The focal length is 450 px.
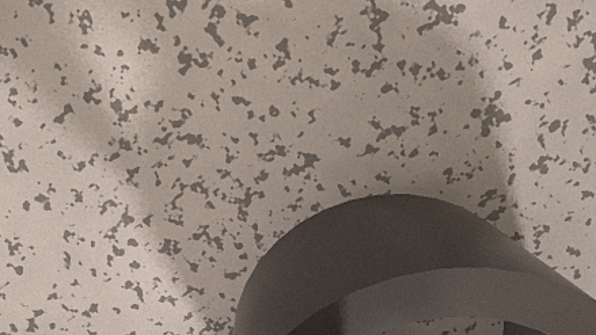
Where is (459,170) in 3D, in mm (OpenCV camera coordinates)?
(46, 1, 133)

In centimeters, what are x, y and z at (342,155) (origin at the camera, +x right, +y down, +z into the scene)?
(1.2, -0.3, 12.9)

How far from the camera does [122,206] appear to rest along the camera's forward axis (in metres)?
0.128

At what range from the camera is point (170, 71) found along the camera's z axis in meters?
0.120

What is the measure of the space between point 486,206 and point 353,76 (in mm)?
56

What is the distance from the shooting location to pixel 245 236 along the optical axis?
0.133 metres

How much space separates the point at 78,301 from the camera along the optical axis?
134 millimetres

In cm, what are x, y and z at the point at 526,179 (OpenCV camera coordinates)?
(6.6, 0.4, 13.5)

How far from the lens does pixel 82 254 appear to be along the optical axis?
5.13 inches

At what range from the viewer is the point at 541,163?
135 millimetres

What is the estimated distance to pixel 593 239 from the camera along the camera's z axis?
142 millimetres

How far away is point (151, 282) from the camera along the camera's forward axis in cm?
13.4

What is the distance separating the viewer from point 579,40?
12.7 centimetres
